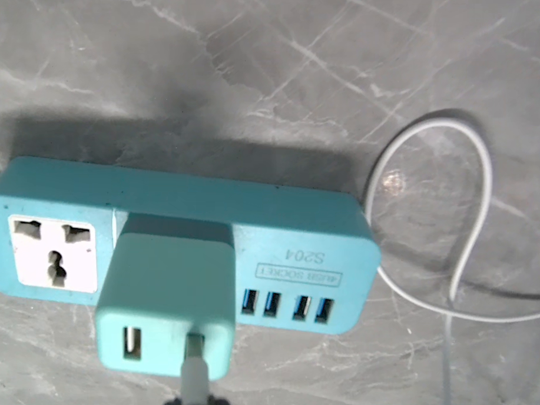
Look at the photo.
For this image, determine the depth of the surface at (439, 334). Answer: approximately 23.2 cm
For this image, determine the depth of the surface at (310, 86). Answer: approximately 15.8 cm
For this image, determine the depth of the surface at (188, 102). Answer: approximately 15.5 cm
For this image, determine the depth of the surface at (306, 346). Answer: approximately 22.8 cm
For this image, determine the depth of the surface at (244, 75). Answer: approximately 15.3 cm
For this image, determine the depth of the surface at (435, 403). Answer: approximately 26.0 cm
